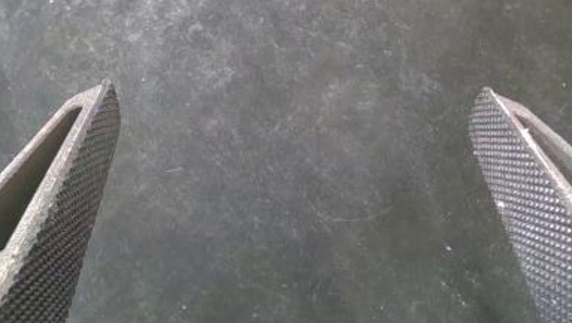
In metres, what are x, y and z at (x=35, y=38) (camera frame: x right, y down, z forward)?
(-0.139, -0.068, 0.255)

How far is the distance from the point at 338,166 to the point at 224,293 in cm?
7.1

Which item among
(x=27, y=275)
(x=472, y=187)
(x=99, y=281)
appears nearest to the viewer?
(x=27, y=275)

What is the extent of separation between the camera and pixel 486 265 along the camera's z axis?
0.604 ft

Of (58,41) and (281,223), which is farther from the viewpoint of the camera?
(58,41)

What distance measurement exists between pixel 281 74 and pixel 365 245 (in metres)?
0.083

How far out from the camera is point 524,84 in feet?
0.636

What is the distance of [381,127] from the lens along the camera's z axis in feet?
0.670

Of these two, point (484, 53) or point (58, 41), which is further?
point (58, 41)

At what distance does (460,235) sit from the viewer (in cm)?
18.8

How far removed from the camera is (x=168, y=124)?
0.227 m

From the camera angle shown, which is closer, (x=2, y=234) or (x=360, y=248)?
(x=2, y=234)

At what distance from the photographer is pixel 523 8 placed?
20.0cm

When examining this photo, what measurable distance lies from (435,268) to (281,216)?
0.063 metres

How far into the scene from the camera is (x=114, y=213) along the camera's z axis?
223mm

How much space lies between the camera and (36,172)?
10.0 cm

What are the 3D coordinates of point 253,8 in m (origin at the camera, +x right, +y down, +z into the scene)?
(-0.016, -0.074, 0.230)

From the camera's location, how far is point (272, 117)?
21.6cm

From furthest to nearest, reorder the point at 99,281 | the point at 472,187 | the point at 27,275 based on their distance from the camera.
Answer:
the point at 99,281
the point at 472,187
the point at 27,275

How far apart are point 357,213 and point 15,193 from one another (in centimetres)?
13.5

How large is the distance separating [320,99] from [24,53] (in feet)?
0.548

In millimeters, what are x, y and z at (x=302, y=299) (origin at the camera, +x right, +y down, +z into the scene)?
(6, 55, 198)

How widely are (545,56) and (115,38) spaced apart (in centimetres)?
19.9
